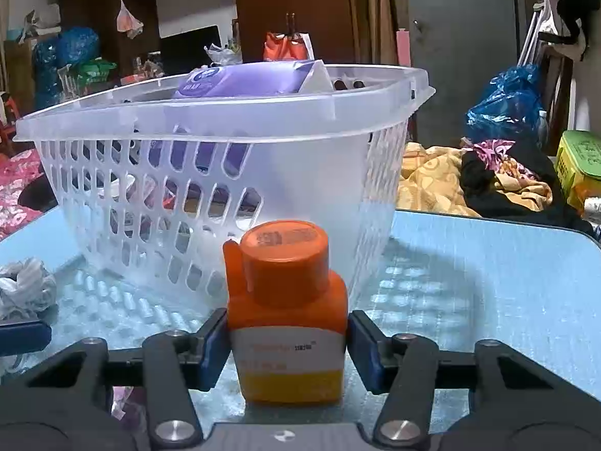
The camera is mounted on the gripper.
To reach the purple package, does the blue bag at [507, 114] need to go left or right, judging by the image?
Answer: left
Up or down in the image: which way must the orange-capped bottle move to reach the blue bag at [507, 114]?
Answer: up
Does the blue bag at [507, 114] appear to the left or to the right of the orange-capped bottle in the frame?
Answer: right
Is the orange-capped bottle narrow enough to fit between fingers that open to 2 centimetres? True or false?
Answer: false
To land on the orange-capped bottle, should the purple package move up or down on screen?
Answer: down
